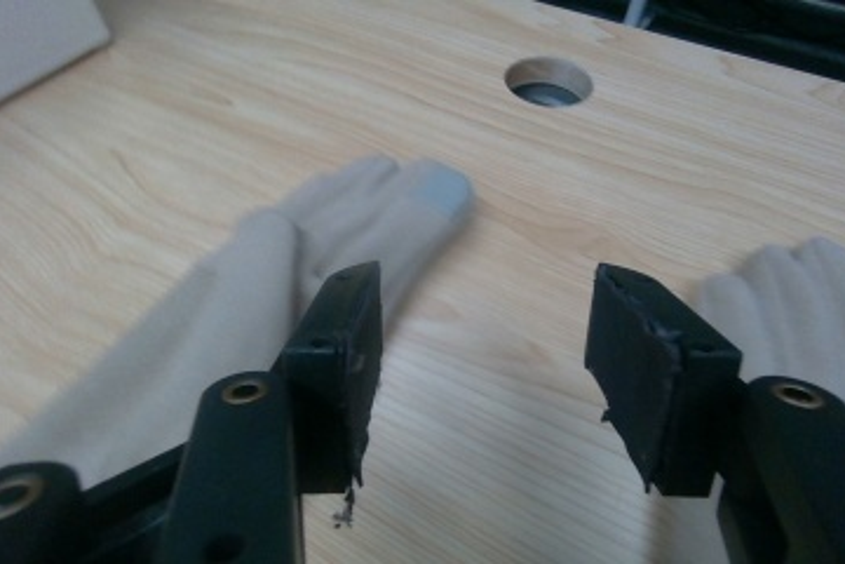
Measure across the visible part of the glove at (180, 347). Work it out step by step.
Actual size ~ 18.2 cm
Opposite edges: (1, 449), (467, 186)
Size in the image = sqrt((467 - 1)**2 + (449 - 186)**2) = 535 px
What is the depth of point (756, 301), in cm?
18.3
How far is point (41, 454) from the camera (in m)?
0.15
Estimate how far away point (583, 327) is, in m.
0.19
